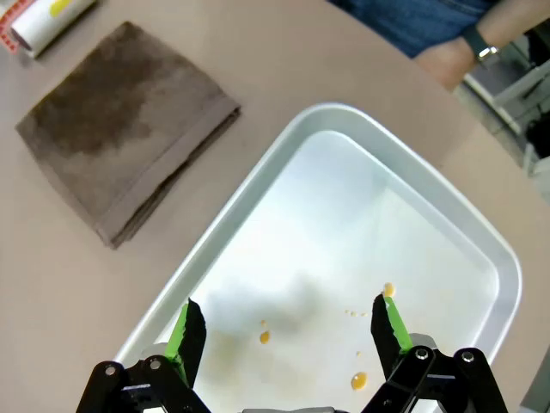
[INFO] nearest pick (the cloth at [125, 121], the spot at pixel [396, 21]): The cloth at [125, 121]
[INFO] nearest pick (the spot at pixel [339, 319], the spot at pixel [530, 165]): The spot at pixel [339, 319]
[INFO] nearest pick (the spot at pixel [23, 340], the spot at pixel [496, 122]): The spot at pixel [23, 340]
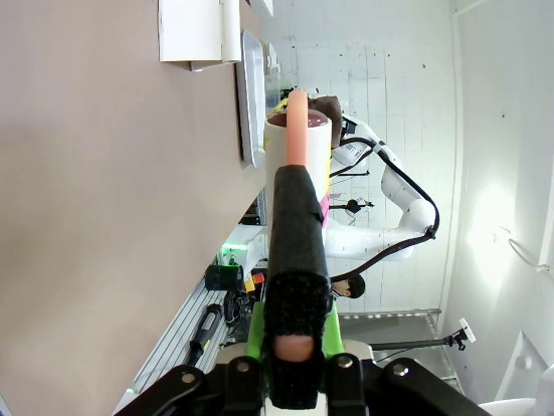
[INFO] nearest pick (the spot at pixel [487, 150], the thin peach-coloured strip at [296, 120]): The thin peach-coloured strip at [296, 120]
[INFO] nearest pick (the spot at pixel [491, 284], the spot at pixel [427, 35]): The spot at pixel [491, 284]
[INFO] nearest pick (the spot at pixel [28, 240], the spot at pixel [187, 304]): The spot at pixel [28, 240]
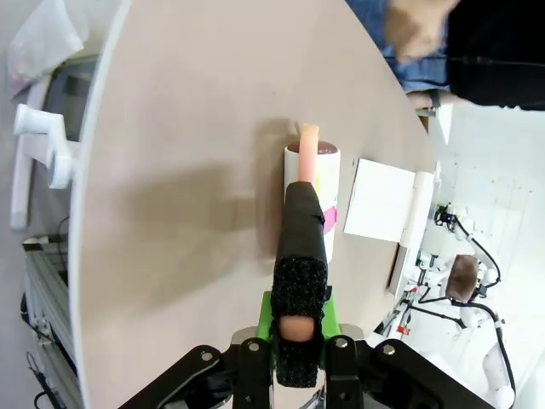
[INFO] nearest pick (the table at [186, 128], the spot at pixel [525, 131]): The table at [186, 128]
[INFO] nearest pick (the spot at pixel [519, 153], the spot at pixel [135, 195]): The spot at pixel [135, 195]
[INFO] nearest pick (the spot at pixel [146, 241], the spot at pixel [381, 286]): The spot at pixel [146, 241]
